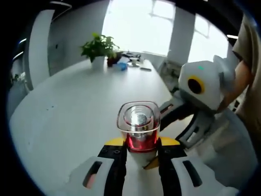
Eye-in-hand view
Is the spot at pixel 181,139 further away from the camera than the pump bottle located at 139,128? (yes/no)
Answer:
Yes.
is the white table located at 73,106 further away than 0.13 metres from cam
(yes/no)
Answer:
Yes.
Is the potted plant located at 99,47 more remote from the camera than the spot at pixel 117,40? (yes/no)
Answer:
No.
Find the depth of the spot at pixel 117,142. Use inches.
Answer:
~3.6 inches.
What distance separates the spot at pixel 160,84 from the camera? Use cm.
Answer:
~58.0 centimetres.
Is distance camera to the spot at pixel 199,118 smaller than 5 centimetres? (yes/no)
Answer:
No.
